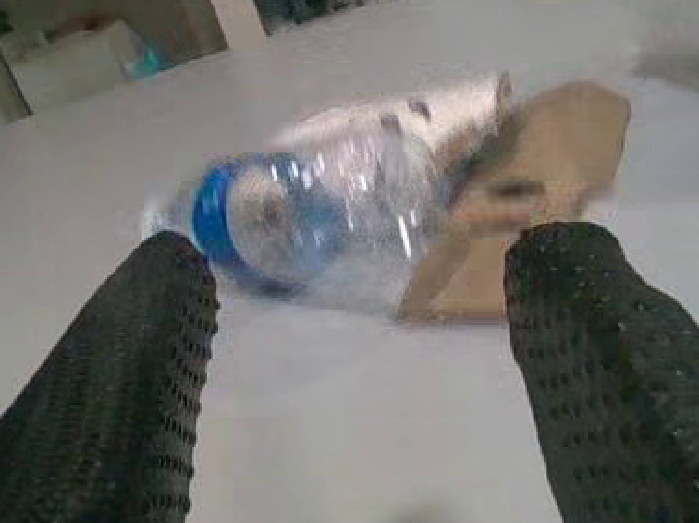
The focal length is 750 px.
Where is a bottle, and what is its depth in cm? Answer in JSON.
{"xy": [339, 209], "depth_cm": 27.8}
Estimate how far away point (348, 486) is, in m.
0.18
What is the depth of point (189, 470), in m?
0.09
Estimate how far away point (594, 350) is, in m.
0.07
